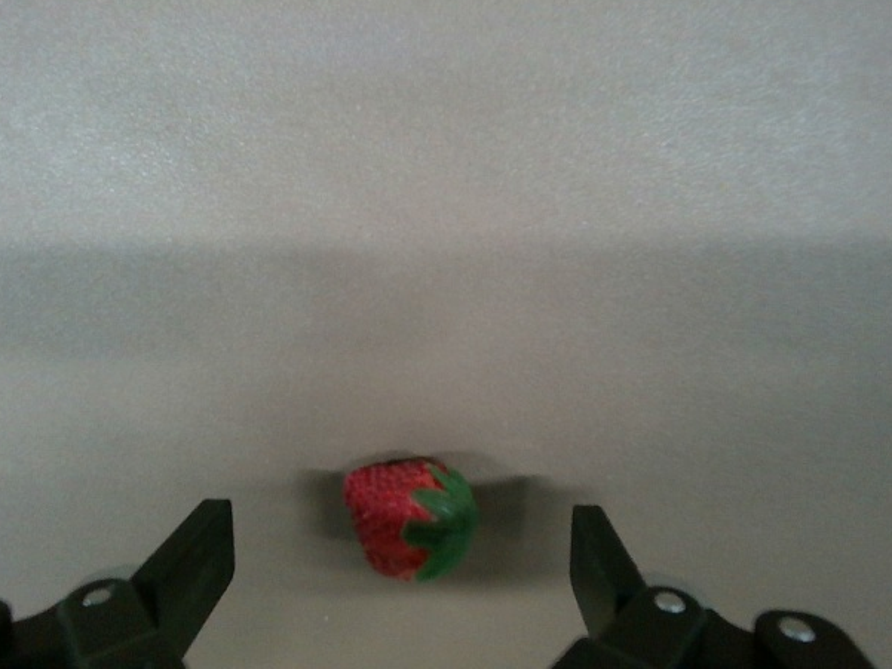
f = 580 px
- Straight-line distance, gripper fingertips to the strawberry in m? Round it.
= 0.02
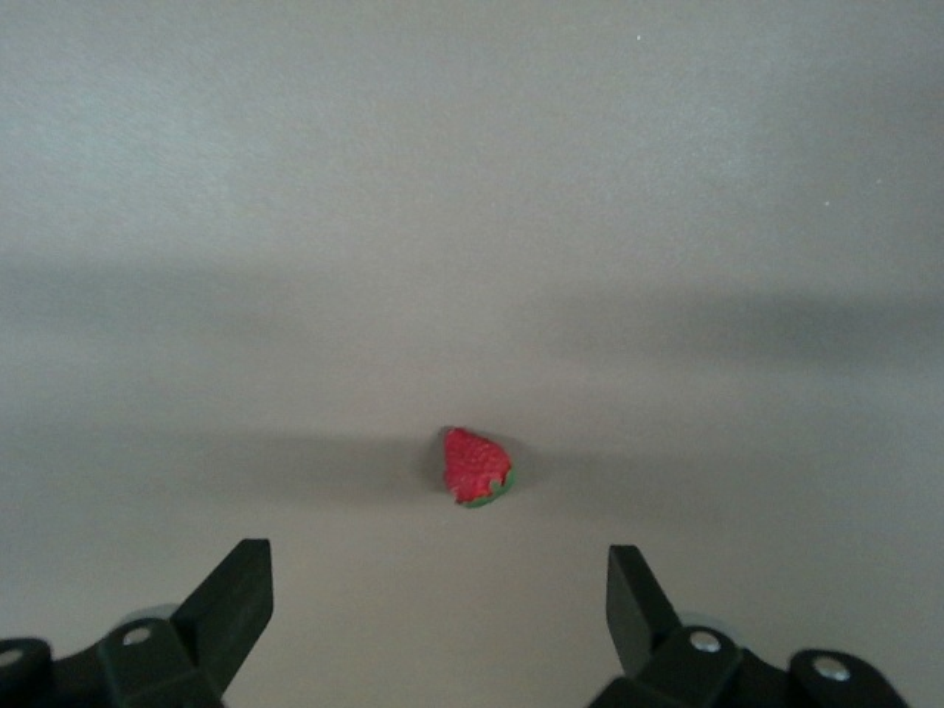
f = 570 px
- Straight-line distance, gripper fingertips to the strawberry in m? Round it.
= 0.09
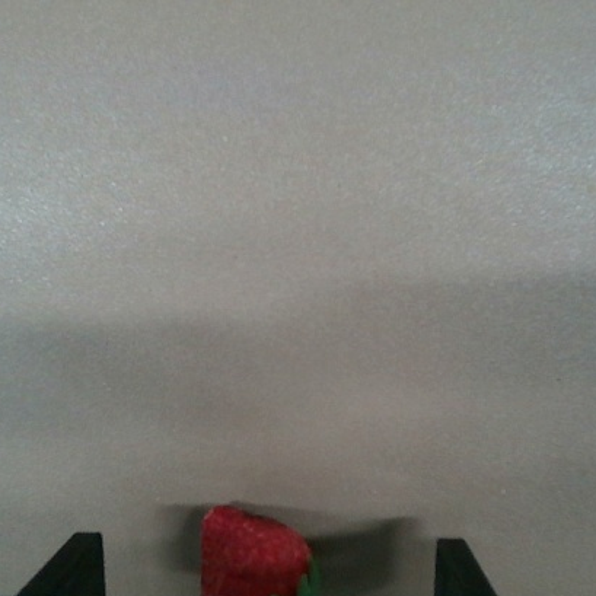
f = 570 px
- Straight-line distance, gripper fingertips to the strawberry in m? Round it.
= 0.02
